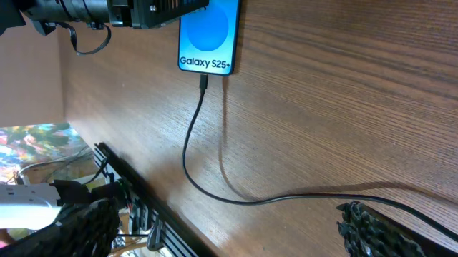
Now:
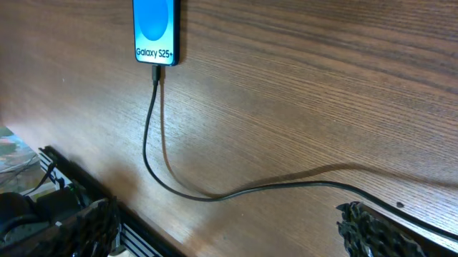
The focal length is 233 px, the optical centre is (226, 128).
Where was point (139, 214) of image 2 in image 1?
[179, 215]
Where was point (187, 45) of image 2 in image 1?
[244, 60]
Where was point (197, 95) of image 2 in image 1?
[250, 108]
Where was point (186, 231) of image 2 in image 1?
[225, 237]
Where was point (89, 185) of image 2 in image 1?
[135, 182]
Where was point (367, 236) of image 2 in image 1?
on the gripper
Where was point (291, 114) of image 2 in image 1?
[346, 134]
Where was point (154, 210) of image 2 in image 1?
[195, 213]
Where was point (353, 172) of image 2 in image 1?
[411, 198]
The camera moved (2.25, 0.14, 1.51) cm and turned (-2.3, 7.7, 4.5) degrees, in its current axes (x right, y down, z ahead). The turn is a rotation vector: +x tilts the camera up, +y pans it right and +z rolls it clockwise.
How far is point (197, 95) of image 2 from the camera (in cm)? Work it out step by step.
Match in image 1: (250, 108)
Lens distortion: small
Without the rotation = (250, 108) rotated by (2.3, -7.7, -4.5) degrees = (217, 98)
Shift in x = 217 - 197 = 20 px
Pixels from centre = 217 - 226 = -9 px
Depth = (focal length × move right - pixels from centre × move ahead) / shift = (233 × 2.25 - (-9) × 1.51) / 20 = (524.25 - (-13.59)) / 20 = 537.84 / 20 = 26.9 cm
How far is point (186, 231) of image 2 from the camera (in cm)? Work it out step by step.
Match in image 1: (225, 237)
Lens distortion: small
Without the rotation = (225, 237) rotated by (2.3, -7.7, -4.5) degrees = (202, 227)
Shift in x = 202 - 186 = 16 px
Pixels from centre = 202 - 226 = -24 px
Depth = (focal length × move right - pixels from centre × move ahead) / shift = (233 × 2.25 - (-24) × 1.51) / 16 = (524.25 - (-36.24)) / 16 = 560.49 / 16 = 35.0 cm
